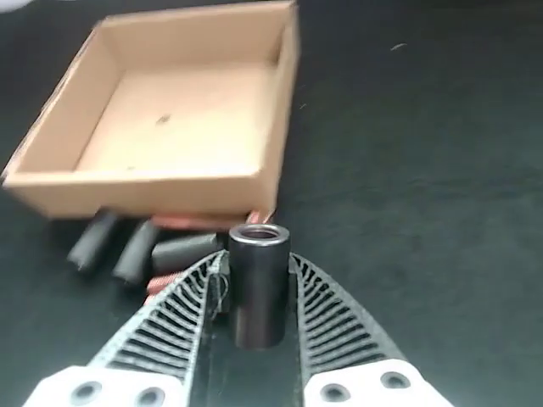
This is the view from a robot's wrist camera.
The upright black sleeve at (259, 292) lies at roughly 0.12m from the camera.
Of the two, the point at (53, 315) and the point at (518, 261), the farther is the point at (53, 315).
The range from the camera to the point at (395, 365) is 0.08m.
